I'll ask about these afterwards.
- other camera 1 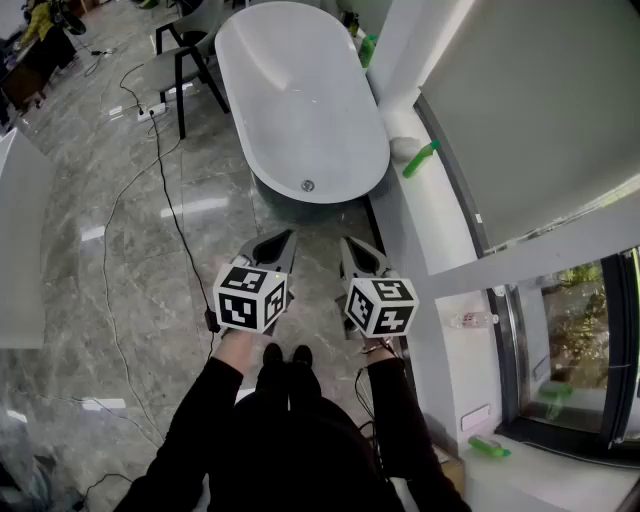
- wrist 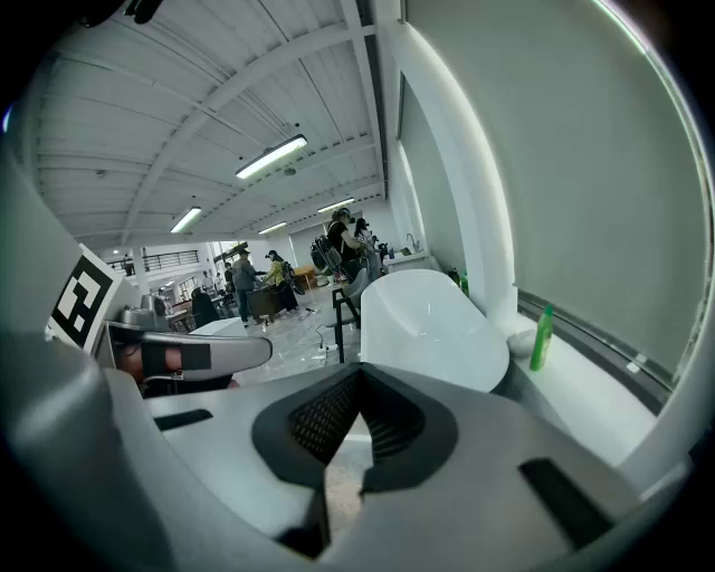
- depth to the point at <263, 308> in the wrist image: 3.27 m.
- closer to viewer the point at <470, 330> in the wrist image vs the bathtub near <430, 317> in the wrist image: The point at <470, 330> in the wrist image.
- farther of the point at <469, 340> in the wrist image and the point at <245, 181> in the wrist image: The point at <245, 181> in the wrist image.
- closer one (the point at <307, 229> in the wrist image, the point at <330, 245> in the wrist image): The point at <330, 245> in the wrist image.
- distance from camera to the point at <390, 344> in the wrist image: 1.26 m.
